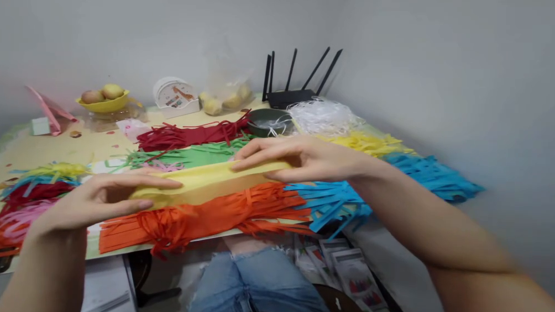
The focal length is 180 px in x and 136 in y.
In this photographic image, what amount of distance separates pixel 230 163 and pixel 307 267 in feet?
3.869

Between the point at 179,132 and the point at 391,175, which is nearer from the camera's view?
the point at 391,175

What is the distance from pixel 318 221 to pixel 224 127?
1.616 ft

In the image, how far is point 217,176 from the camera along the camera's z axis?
0.195 metres

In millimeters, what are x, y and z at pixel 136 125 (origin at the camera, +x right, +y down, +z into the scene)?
(-527, -171, 573)

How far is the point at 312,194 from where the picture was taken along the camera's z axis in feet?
1.551

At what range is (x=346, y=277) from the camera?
3.183 ft

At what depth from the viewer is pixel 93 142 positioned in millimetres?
494

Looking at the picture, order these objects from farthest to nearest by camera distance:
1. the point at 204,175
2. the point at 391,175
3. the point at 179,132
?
the point at 179,132 → the point at 391,175 → the point at 204,175

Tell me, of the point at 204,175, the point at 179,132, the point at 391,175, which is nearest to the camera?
the point at 204,175

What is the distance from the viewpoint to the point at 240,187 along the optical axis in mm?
220

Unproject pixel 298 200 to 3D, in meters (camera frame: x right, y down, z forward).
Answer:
(0.050, 0.145, 0.457)

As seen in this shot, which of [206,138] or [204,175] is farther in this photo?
[206,138]

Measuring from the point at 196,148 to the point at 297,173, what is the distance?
455 millimetres

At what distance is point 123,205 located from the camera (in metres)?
0.123

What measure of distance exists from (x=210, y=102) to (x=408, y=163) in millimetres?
660

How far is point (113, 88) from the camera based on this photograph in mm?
537

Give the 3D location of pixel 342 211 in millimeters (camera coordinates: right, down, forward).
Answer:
(146, 176, 470)

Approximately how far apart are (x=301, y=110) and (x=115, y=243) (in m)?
0.779

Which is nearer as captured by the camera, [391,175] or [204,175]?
[204,175]

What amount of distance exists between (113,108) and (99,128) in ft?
0.541

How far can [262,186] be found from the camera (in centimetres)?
46.4

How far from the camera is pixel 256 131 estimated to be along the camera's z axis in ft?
2.140
